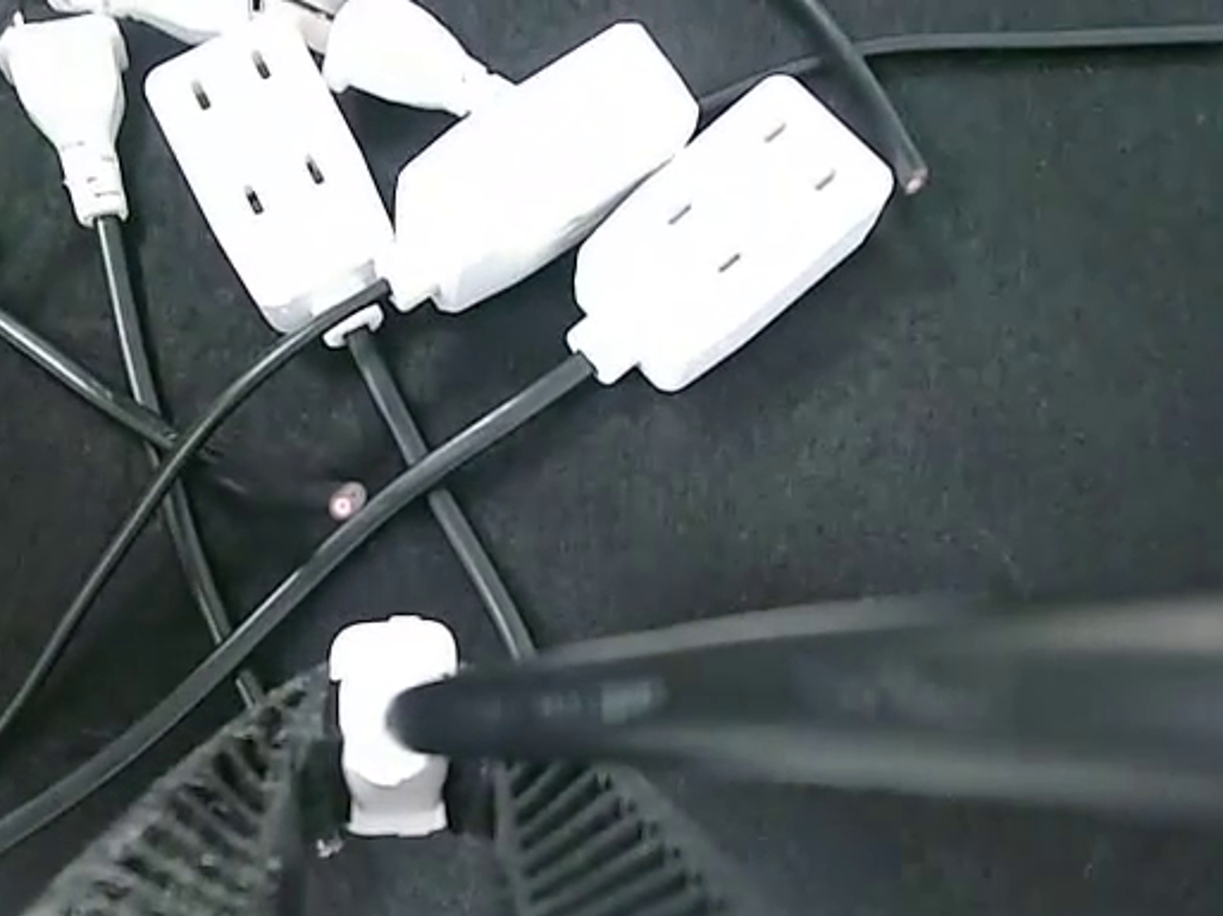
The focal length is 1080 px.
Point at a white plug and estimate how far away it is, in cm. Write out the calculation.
Location: (246, 108)
Endpoints: (204, 209), (351, 135)
Size in the image = √((351 − 204)² + (209 − 135)²) = 165 px
True size ≈ 2.9 cm
Depth = focal length × true size ÷ size in the image = 1080 × 2.9 ÷ 165 = 19.0 cm
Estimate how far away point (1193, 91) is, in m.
0.191
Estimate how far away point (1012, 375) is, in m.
0.187
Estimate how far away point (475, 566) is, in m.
0.190
